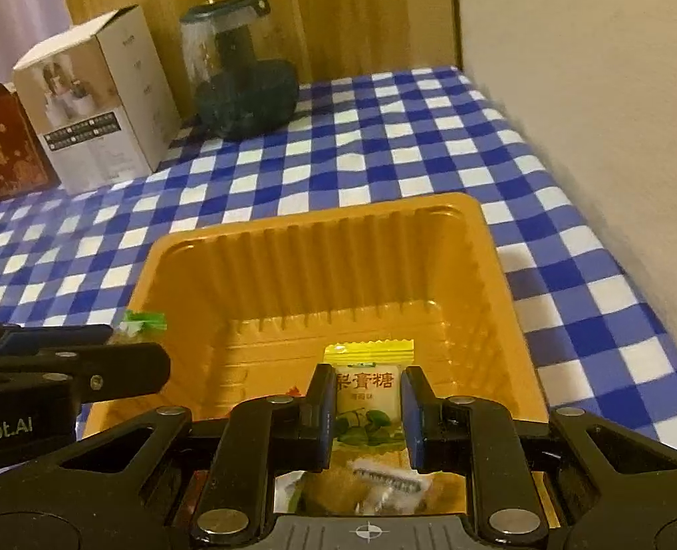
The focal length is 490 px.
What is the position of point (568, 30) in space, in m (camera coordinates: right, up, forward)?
(0.176, 0.189, 0.321)

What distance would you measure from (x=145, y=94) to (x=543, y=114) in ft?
1.461

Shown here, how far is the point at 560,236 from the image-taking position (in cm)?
34.6

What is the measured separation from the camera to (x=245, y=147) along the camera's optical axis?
1.794 feet

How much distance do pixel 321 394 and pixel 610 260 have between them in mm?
284

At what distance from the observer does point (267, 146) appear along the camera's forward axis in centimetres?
54.2

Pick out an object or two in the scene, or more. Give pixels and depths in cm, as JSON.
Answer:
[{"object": "yellow candy", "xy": [370, 384], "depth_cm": 13.9}]

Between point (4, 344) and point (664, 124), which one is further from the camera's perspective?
point (664, 124)

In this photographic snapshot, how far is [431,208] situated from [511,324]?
0.343ft

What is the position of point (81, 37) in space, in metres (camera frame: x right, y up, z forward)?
(-0.279, 0.249, 0.436)

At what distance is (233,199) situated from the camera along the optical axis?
473mm

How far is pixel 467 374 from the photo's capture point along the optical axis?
0.858 ft

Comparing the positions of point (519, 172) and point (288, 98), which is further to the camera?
point (288, 98)

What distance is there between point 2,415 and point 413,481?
0.596ft

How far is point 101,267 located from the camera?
1.426 feet

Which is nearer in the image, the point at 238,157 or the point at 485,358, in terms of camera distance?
the point at 485,358

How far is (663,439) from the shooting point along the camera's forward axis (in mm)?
217

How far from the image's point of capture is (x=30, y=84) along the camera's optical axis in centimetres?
46.0
